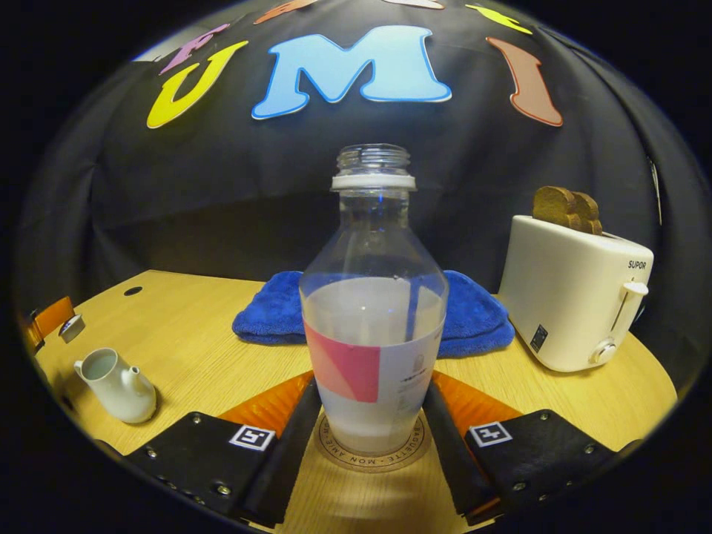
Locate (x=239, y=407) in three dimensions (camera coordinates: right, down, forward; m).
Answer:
(-0.058, 0.077, 0.086)

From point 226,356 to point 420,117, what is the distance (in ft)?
1.597

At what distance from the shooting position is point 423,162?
1.113ft

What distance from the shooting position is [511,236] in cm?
30.2

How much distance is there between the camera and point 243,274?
483 millimetres

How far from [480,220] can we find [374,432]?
0.379m

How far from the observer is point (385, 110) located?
1.030ft

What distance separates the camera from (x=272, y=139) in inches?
14.08

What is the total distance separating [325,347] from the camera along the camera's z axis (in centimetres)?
7.9

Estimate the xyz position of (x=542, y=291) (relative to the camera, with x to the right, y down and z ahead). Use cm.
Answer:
(20.7, 3.0, 20.3)

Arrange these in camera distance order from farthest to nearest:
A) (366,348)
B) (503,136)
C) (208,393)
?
(503,136), (208,393), (366,348)

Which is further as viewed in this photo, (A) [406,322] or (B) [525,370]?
(B) [525,370]

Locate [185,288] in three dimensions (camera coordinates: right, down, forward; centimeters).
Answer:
(-39.5, 5.2, 44.4)

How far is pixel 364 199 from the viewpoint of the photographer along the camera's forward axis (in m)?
0.082

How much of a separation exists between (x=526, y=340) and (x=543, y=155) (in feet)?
1.234

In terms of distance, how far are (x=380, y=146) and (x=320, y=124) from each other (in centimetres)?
35.6

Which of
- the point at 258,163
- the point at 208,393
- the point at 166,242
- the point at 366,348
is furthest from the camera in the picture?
the point at 166,242

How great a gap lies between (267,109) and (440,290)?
479 mm

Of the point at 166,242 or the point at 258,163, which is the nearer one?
the point at 258,163

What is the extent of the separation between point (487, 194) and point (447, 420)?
383mm

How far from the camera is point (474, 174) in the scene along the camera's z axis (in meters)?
0.331

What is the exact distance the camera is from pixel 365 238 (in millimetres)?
85

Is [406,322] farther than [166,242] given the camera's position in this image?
No
